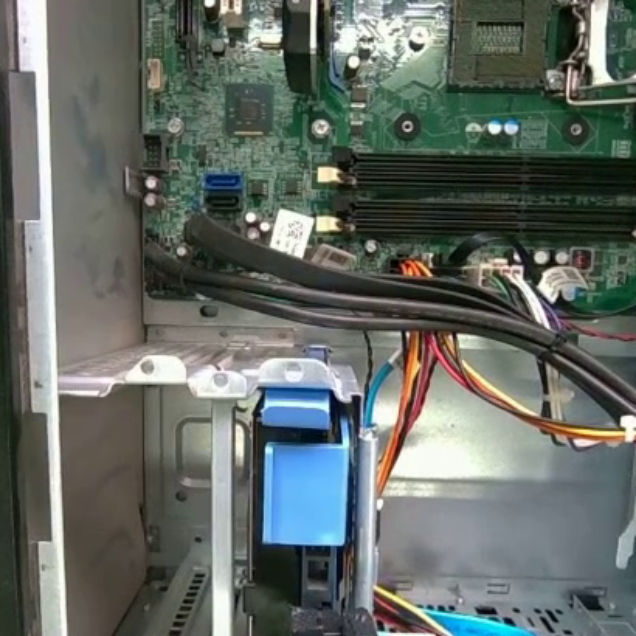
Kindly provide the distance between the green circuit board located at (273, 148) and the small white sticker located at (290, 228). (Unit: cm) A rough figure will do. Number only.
8
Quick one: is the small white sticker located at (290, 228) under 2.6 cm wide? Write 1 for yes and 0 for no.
1
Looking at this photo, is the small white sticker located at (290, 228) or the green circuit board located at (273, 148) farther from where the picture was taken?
green circuit board
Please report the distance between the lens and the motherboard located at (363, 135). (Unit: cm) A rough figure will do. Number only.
28
